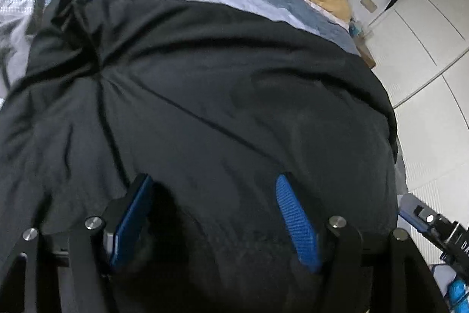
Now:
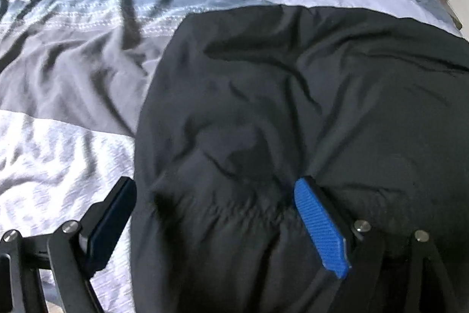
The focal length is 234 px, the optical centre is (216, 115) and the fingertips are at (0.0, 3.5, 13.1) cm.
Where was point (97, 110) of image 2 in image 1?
out of view
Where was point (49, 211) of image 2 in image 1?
out of view
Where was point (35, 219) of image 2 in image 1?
out of view
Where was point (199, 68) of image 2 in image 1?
[62, 47]
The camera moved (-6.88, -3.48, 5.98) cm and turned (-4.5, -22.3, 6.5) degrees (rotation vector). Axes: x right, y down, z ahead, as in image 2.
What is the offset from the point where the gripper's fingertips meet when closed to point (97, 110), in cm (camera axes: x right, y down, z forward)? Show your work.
In image 1: out of view, so can't triangulate
Estimated depth ≈ 24.5 cm
Right of the camera ≈ -13.7 cm
Down from the camera ≈ -0.6 cm
From the fingertips = (right, down, depth) − fingertips = (-13.7, -0.6, 24.5) − (0.0, 3.5, 13.1) = (-13.7, -4.1, 11.4) cm
Would the fingertips close on that exact spot? no
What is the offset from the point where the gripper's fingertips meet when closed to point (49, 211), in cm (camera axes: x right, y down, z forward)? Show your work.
In image 1: out of view, so can't triangulate
Estimated depth ≈ 18.3 cm
Right of the camera ≈ -17.5 cm
Down from the camera ≈ 10.0 cm
From the fingertips = (right, down, depth) − fingertips = (-17.5, 10.0, 18.3) − (0.0, 3.5, 13.1) = (-17.5, 6.5, 5.2) cm
Would the fingertips close on that exact spot? no
